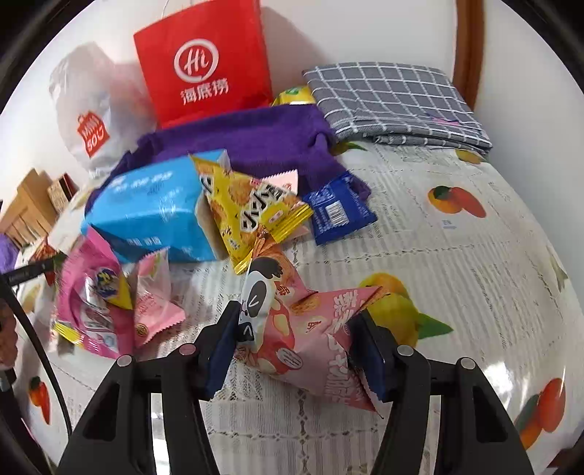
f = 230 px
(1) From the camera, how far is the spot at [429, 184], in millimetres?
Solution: 221
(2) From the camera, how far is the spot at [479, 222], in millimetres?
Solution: 179
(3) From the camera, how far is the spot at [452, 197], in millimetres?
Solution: 204
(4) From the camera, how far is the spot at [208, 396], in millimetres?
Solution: 61
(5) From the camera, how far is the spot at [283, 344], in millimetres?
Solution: 89
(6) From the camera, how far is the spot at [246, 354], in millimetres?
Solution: 99
